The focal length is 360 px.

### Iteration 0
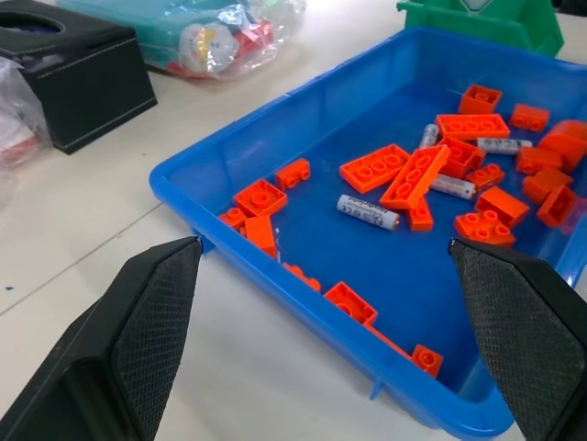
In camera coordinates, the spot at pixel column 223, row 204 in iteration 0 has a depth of 0.270 meters.
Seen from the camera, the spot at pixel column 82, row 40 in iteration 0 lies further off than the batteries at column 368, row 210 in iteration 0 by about 0.053 meters.

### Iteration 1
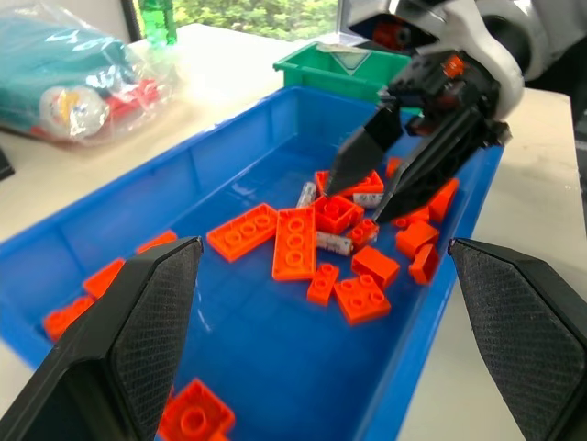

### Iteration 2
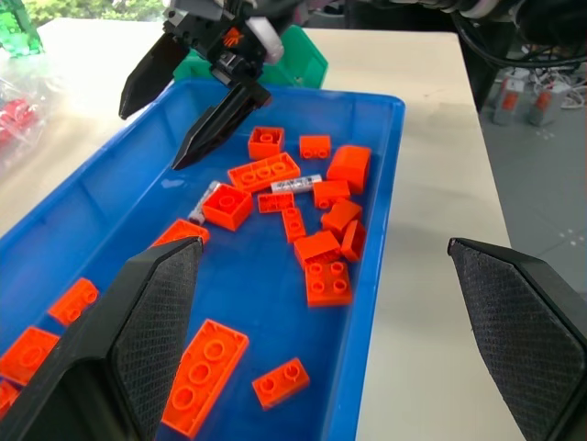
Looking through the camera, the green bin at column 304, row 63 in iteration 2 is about 0.437 meters away.
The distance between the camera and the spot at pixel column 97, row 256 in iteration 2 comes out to 0.272 meters.
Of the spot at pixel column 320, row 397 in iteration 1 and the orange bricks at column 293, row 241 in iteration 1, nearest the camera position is the spot at pixel column 320, row 397 in iteration 1.
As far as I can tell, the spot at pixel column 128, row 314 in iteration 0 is 0.063 meters from the camera.
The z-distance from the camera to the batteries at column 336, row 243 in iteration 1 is 0.267 meters.
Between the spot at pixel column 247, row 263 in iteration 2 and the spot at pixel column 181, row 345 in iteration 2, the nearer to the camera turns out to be the spot at pixel column 181, row 345 in iteration 2.
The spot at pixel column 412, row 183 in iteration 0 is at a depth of 0.262 meters.
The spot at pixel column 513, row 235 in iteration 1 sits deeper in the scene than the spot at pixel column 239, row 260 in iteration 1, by 0.042 meters.
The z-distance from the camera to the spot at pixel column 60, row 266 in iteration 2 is 0.246 meters.
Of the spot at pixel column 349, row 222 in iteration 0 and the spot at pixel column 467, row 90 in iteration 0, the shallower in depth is the spot at pixel column 349, row 222 in iteration 0.
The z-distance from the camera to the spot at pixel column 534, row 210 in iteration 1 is 0.341 meters.
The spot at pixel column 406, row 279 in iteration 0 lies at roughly 0.227 meters from the camera.
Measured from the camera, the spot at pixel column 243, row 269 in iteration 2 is 0.258 meters away.
